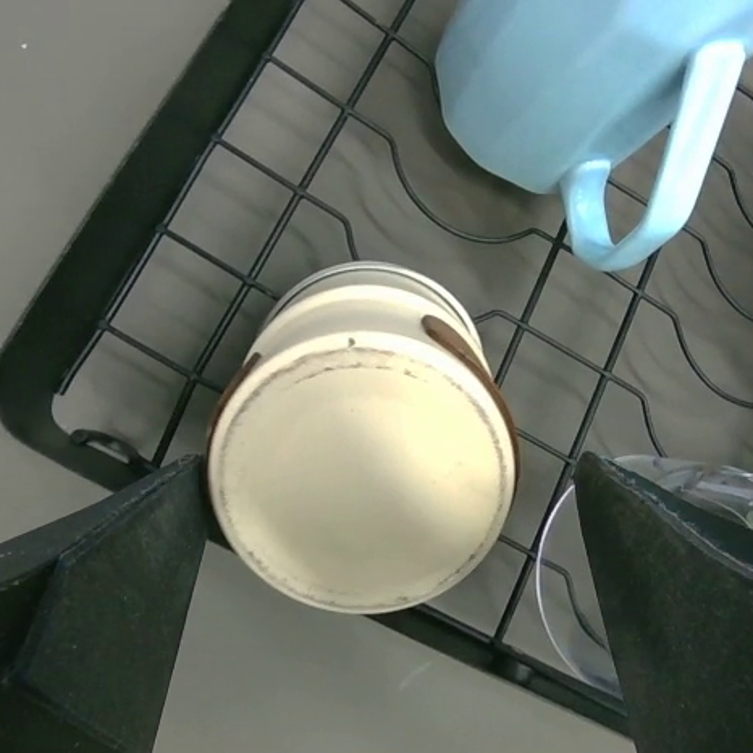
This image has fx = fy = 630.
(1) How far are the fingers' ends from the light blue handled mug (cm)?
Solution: 12.0 cm
